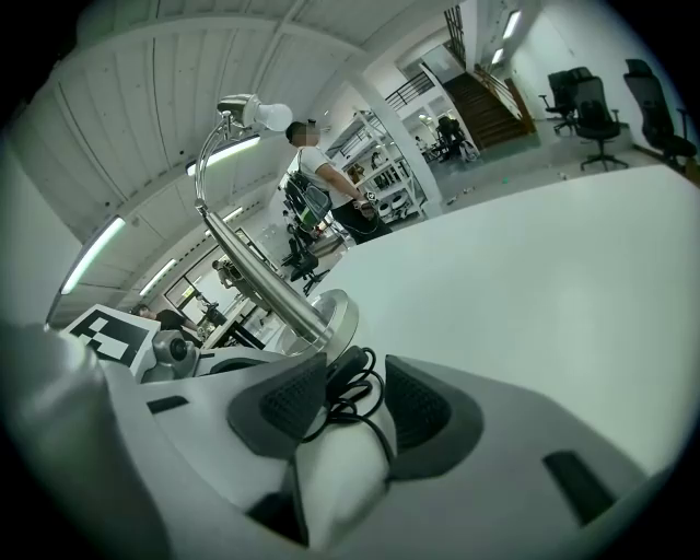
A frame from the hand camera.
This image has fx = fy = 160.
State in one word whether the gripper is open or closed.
Closed
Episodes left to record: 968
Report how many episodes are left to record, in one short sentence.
There are 968 episodes left to record.
What's the range from the camera to the person at (317, 179) (metres)?
1.11 m
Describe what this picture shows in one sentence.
A fisheye view from a gripper shows a metal lamp with a bulb beside a white tabletop, with people, office chairs, shelves and a staircase in the large room behind.
Compute the depth of the spot at pixel (384, 322) in camera coordinates. Use metres.
0.20 m
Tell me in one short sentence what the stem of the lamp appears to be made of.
The lamp's stem appears to be made of shiny metal.
